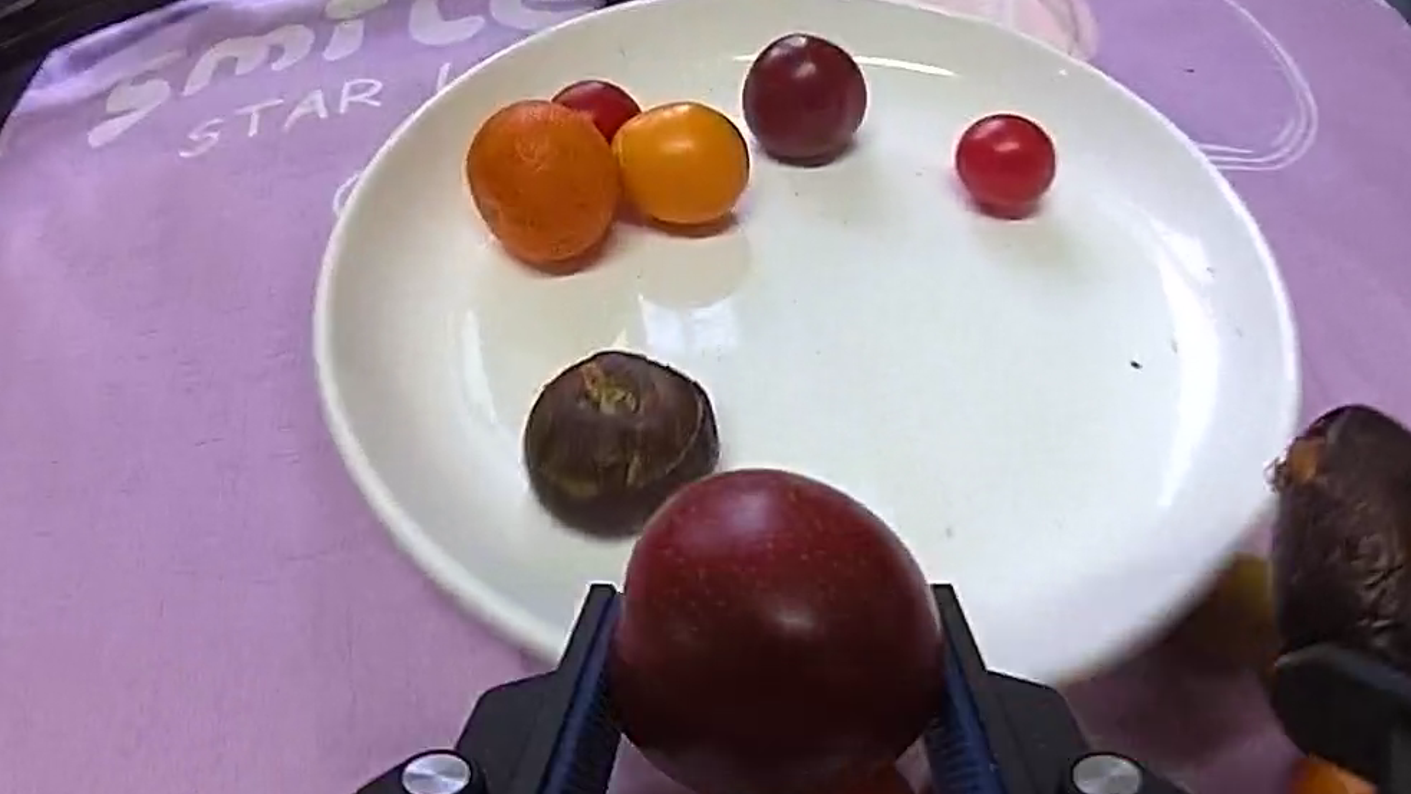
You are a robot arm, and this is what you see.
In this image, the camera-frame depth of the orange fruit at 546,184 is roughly 216 millimetres.
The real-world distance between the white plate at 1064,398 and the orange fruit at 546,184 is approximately 144 millimetres.
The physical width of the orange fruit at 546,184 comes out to 38 millimetres.
